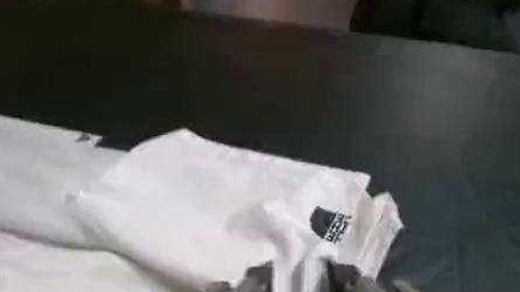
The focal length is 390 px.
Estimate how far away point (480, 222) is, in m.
0.285
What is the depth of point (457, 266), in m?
0.255
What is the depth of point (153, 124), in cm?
37.6
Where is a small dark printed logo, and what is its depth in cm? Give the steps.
Location: (330, 223)
Edges: (310, 220), (345, 230)
Size in pixels = sqrt((345 - 310)^2 + (230 - 220)^2) = 36 px
Actual size: about 2.4 cm
Depth = focal length * actual size / size in pixels = 390 * 2.4 / 36 = 26.0 cm
